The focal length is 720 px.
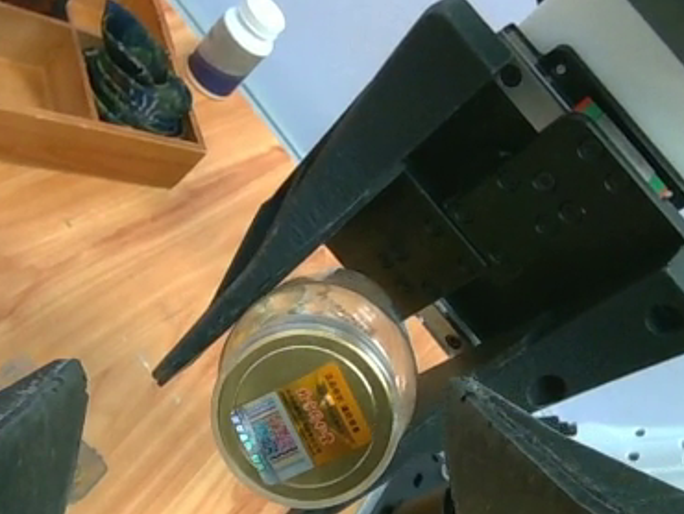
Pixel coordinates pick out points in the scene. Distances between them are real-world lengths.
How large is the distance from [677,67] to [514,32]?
0.037 meters

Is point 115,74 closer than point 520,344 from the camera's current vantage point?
No

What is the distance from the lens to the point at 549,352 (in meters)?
0.183

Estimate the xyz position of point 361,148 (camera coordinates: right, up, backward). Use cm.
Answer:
(0.4, 2.7, -18.3)

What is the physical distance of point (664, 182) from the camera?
183 millimetres

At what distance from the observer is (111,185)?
0.503 meters

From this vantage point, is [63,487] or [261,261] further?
[261,261]

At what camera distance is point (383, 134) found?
180 millimetres

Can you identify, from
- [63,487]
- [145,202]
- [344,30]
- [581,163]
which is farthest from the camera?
[344,30]

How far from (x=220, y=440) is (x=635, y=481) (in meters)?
0.088

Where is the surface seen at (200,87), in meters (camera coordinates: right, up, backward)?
(-0.126, 0.149, -0.638)

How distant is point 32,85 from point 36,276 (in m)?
0.153

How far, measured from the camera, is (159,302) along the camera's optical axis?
0.481 metres

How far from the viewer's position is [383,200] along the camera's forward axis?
21.9 centimetres

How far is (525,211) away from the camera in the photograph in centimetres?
19.3

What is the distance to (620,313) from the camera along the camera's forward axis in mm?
174

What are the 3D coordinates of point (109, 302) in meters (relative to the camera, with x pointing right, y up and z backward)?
(-0.149, -0.029, -0.451)

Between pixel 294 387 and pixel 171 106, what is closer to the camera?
pixel 294 387

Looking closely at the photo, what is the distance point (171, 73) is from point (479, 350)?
378 millimetres

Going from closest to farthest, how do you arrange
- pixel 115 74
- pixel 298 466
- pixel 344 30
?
pixel 298 466, pixel 115 74, pixel 344 30

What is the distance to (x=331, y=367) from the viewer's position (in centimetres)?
14.7

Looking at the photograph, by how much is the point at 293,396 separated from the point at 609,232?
0.295 feet
